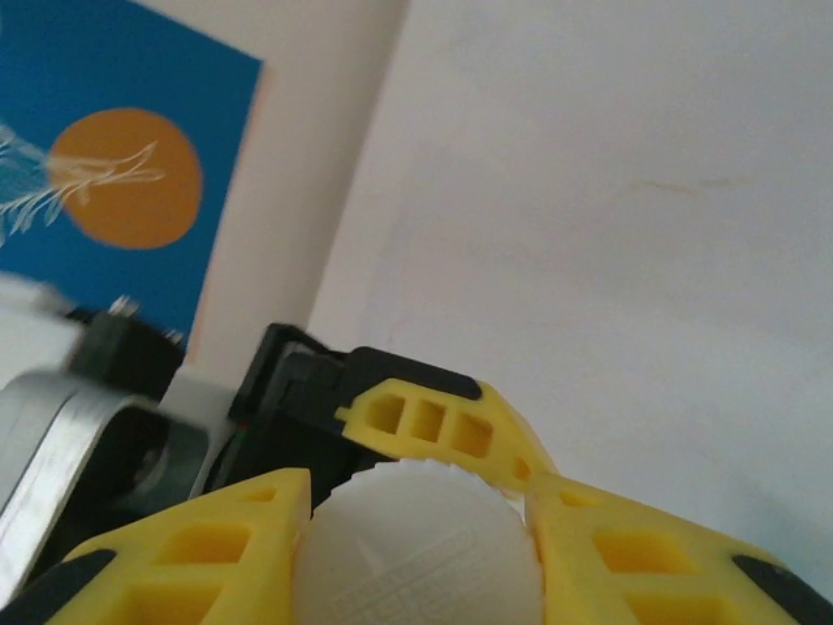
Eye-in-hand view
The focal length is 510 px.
Do you know how far the fingertips are from the white cap near [414, 543]?
(a) 3.7 cm
(b) 2.0 cm
b
